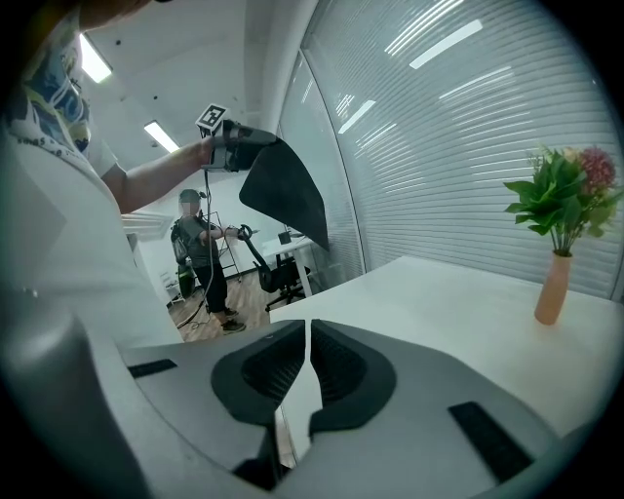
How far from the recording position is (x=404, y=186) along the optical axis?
52.1 cm

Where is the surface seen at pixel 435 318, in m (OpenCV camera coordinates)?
(0.264, 0.152, 0.241)

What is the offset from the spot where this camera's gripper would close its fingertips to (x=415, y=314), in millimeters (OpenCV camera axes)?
(244, 100, 169)

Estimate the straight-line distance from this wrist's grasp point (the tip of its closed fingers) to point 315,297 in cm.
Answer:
38.9

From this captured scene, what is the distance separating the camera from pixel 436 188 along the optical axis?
1.300 ft

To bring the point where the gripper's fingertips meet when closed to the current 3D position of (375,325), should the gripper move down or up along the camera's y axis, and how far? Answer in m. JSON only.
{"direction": "down", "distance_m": 0.121}

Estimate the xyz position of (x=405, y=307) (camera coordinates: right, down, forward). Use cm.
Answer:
(22.8, 14.7, 30.9)

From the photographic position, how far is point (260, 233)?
12.695ft

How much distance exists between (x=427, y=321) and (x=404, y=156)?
57.3cm

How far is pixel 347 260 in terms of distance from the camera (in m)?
1.195

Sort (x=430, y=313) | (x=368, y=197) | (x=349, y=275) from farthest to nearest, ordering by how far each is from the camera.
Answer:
(x=349, y=275)
(x=368, y=197)
(x=430, y=313)

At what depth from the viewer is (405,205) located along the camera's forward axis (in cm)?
54.8

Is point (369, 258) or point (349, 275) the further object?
point (349, 275)

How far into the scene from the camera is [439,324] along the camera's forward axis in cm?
22.3

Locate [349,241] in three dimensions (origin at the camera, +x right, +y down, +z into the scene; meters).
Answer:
(0.283, -0.044, 1.070)

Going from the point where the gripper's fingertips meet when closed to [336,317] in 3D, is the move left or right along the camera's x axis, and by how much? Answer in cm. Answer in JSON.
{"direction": "right", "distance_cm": 7.3}

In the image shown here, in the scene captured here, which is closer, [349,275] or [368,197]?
[368,197]

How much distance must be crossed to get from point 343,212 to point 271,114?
2.259 metres

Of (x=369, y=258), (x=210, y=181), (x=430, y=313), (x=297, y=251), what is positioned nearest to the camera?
(x=430, y=313)

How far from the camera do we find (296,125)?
4.102 ft

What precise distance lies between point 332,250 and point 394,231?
2.604 feet

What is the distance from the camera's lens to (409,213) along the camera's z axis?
1.768 ft

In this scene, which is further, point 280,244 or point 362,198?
point 280,244

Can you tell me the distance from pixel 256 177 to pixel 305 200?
0.116 m

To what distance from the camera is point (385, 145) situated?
0.524 meters

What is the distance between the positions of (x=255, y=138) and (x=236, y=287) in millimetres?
3377

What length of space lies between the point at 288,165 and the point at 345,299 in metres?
0.387
